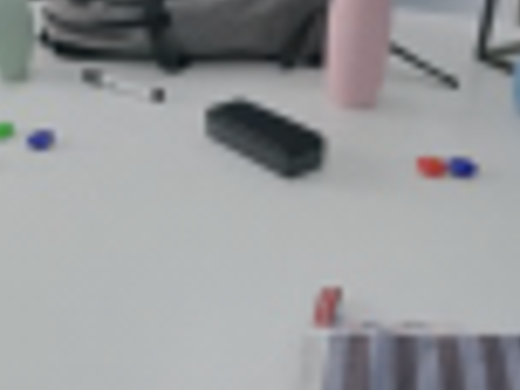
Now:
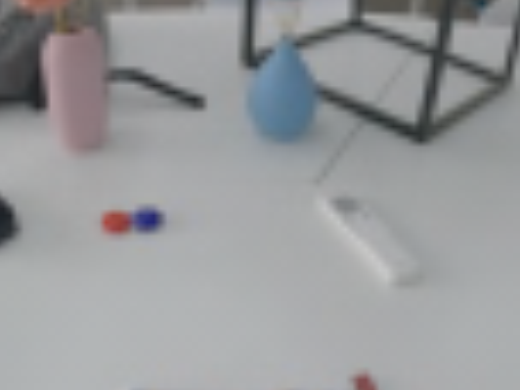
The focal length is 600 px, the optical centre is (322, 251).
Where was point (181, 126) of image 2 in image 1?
[443, 101]
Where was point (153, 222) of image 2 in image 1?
[468, 170]
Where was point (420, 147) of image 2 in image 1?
out of view
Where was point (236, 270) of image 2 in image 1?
out of view
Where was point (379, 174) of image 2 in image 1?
out of view
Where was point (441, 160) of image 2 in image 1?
out of view
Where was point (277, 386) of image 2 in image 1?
out of view
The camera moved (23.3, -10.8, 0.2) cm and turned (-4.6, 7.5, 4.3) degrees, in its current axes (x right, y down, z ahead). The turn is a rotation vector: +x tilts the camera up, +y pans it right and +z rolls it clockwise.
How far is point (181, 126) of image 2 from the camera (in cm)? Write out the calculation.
Match in image 1: (443, 101)
Lens distortion: too large to triangulate
Depth by eye ~ 77.3 cm
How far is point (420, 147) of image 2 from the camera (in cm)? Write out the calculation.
Match in image 1: out of view, so can't triangulate
Depth by eye ~ 79.6 cm
